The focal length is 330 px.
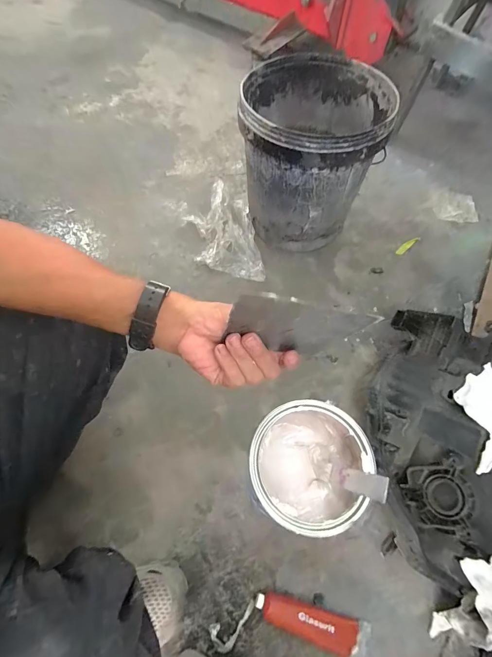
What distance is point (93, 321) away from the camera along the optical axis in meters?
0.322

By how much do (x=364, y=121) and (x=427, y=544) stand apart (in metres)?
0.825

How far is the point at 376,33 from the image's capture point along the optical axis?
104.1cm

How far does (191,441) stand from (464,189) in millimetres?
1112

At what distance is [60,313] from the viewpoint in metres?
0.318

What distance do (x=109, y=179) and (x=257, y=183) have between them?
22.51 inches

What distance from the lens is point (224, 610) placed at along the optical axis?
50.8 cm

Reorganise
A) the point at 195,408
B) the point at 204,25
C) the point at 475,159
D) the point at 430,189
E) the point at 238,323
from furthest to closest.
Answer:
the point at 204,25 → the point at 475,159 → the point at 430,189 → the point at 195,408 → the point at 238,323

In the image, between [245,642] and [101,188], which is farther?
[101,188]

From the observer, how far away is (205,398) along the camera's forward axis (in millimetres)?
671

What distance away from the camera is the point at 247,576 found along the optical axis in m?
0.528

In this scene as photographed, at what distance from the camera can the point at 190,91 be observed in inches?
49.25

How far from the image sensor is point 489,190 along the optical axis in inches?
39.06

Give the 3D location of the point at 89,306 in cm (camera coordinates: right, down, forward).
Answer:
(-15.1, -2.1, 31.4)

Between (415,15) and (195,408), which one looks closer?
(195,408)

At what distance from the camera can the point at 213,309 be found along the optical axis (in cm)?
32.2

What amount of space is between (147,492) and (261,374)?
16.05 inches

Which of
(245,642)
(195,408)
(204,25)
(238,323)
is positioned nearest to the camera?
(238,323)

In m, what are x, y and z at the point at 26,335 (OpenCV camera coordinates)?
(-0.236, 0.008, 0.349)

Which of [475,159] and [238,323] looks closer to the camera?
[238,323]

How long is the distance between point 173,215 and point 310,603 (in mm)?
892

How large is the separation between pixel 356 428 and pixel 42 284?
0.409 m

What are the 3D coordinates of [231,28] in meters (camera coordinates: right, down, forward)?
(-0.063, -1.315, 1.432)
